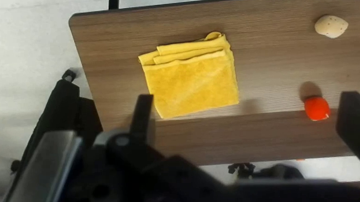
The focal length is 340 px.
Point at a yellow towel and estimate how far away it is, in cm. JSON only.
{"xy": [193, 83], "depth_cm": 70.8}
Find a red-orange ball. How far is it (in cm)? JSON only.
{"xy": [316, 108], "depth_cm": 73.7}
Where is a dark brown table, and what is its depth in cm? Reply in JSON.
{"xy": [278, 64], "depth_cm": 70.8}
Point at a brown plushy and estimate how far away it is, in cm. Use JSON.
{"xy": [330, 26], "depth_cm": 63.0}
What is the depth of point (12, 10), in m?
1.392
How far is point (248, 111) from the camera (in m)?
0.778
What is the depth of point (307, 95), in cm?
75.0
